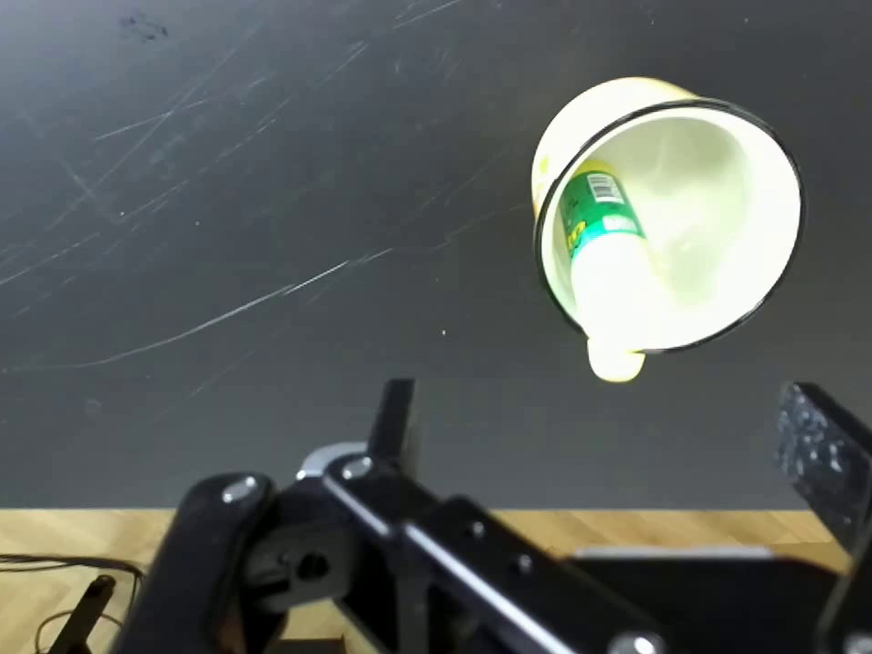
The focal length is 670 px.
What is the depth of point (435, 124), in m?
0.30
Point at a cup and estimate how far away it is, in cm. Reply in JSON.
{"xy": [701, 162], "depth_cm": 30.1}
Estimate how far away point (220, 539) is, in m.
0.10
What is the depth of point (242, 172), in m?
0.32
